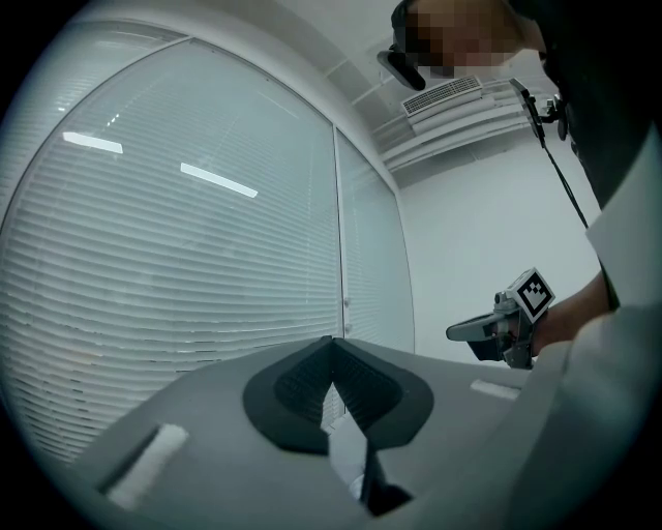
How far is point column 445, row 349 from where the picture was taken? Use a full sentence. The camera sees point column 445, row 349 at a depth of 1.244 m.
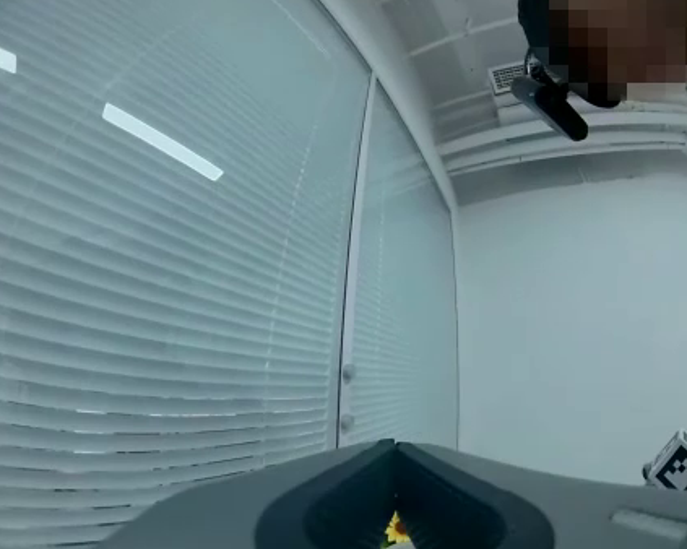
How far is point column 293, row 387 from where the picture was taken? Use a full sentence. The camera sees point column 293, row 387 at a depth of 0.424 m.
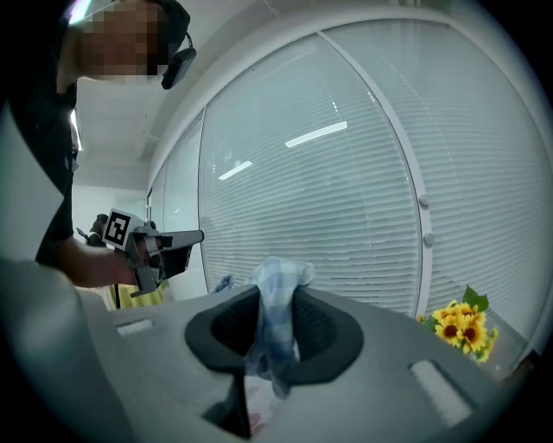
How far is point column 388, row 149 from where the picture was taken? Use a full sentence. The camera sees point column 388, row 149 at a depth of 0.319 m.
